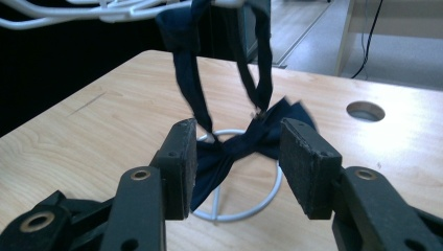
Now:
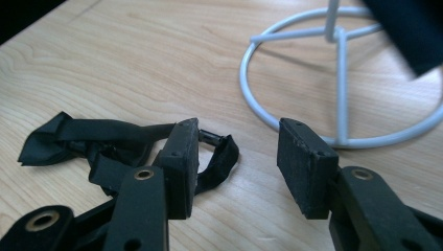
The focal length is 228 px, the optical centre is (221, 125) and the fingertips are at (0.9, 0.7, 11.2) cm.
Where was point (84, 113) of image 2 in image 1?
[72, 190]
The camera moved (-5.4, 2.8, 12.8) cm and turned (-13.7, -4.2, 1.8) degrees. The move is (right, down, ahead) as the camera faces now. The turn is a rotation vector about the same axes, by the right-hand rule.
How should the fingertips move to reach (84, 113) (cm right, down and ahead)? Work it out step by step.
In image 1: (72, 190)
Lens distortion: small, but the point shifts too little to triangulate reliably
Depth by eye ≈ 19.5 cm
Right of the camera = (x - centre x) · depth / focal length = (84 - 221) · 19.5 / 228 = -11.7 cm
Down from the camera = (y - centre y) · depth / focal length = (113 - 125) · 19.5 / 228 = -1.0 cm
From the fingertips = (right, down, depth) - fingertips = (-11.7, -1.0, 19.5) - (0.9, 0.7, 11.2) = (-12.6, -1.7, 8.3) cm
Between the fingers? no
